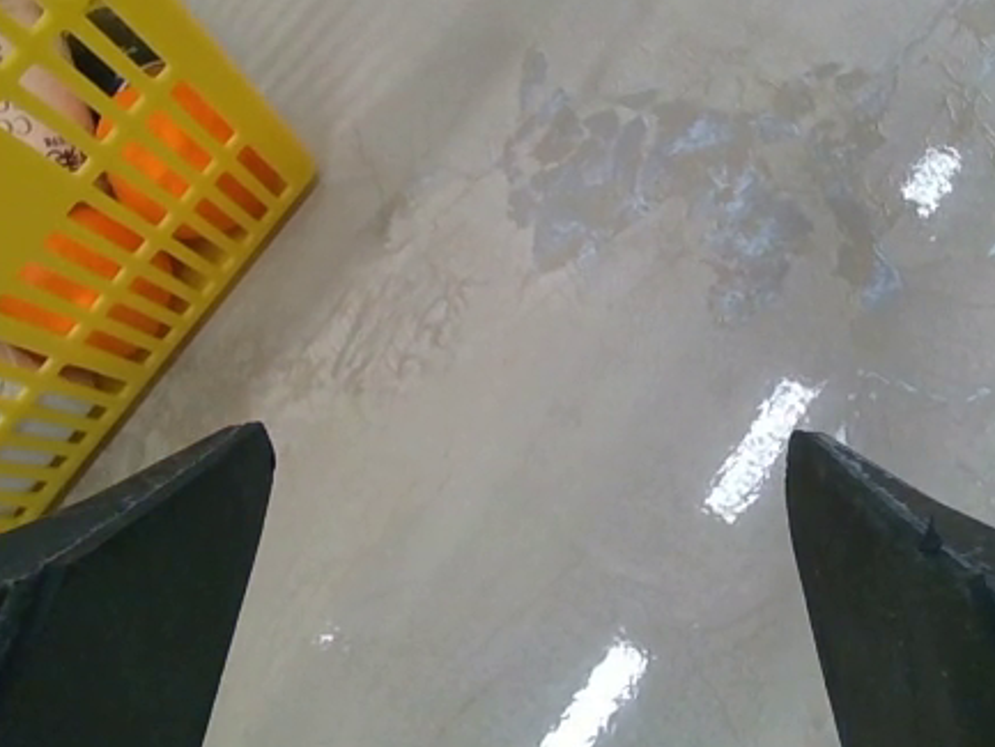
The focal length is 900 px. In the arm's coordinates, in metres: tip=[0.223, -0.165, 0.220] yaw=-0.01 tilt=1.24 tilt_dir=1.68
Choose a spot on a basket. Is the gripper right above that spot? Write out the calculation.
Basket: pixel (14, 288)
Where the gripper would land: (722, 562)
Gap right in the picture ~ -0.240 m
Gap up in the picture ~ 0.095 m
Picture right, in the arm's axes = (cos(yaw), sin(yaw)) = (cos(-0.01), sin(-0.01)) = (1.000, -0.010)
Picture up, in the arm's axes = (-sin(yaw), cos(yaw)) = (0.010, 1.000)
Move = gap right * picture right + gap up * picture up = -0.240 * (1.000, -0.010) + 0.095 * (0.010, 1.000) = (-0.239, 0.097) m
New position = tip + move = (0.223, -0.165) + (-0.239, 0.097) = (-0.016, -0.068) m
Length of the move = sqrt((-0.239)**2 + 0.097**2) = 0.258 m
Lined up (within 0.02 m)? 0.258 >= 0.02, so no
